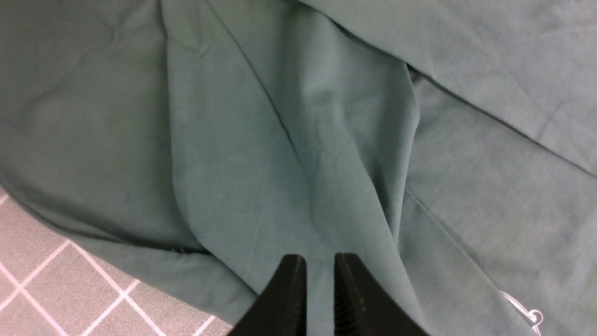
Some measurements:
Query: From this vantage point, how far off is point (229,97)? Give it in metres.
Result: Approximately 0.271 m.
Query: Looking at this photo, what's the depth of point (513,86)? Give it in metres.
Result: I'd estimate 0.274 m.
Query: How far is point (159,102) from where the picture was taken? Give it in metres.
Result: Looks like 0.271 m.
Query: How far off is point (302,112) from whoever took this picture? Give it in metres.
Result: The camera is 0.270 m from point (302,112).
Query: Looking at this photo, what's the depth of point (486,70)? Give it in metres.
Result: 0.275 m from the camera.
